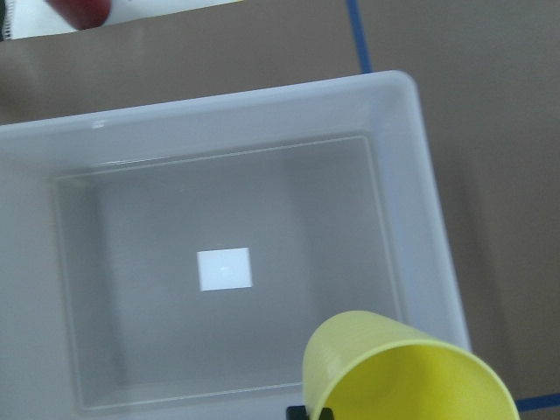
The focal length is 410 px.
Q: From this vantage point, how far off is the spot at pixel <514, 330>, in inches? Return JSON.
A: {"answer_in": 14.0}
Q: What depth does the camera see the spot at pixel <371, 302> at, in inches? Return JSON.
A: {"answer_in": 14.0}
Q: What's the distance from my viewpoint to the spot at pixel <127, 204>, in inches? Return JSON.
A: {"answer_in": 14.3}
Q: Compute the depth of the spot at pixel <387, 244> in camera coordinates. Report lengths in inches. Return JSON.
A: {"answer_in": 14.2}
Q: How far off is the spot at pixel <127, 204> from the spot at pixel <61, 399>, in inches? Return JSON.
A: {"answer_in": 7.0}
Q: does the spot at pixel <61, 399> sit further than 30 in away from the lens
Return JSON.
A: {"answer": false}
Q: Distance of the spot at pixel <274, 44> from the lens, in inches? Return JSON.
A: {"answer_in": 14.7}
Q: camera to the spot at pixel <468, 233> distance pls
Report lengths in inches. Return JSON.
A: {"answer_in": 14.2}
